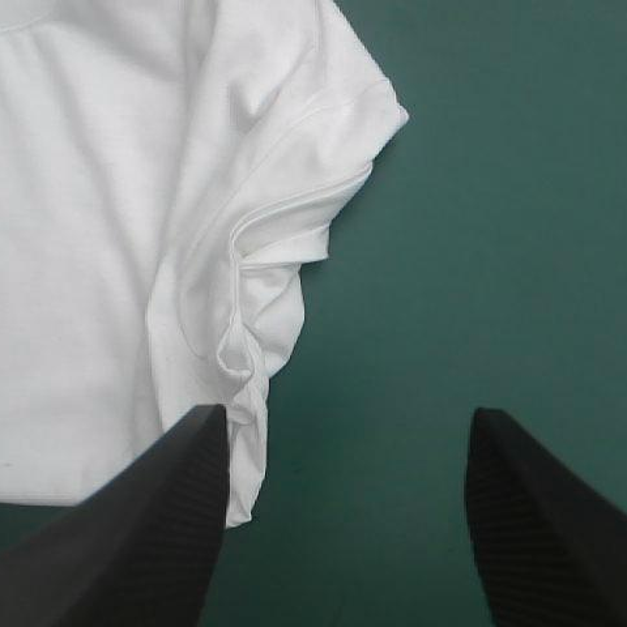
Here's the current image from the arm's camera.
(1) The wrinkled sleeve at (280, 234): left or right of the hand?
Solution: left
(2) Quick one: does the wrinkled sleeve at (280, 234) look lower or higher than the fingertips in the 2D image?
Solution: higher
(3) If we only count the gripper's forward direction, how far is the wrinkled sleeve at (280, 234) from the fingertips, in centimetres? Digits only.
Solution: 19.4
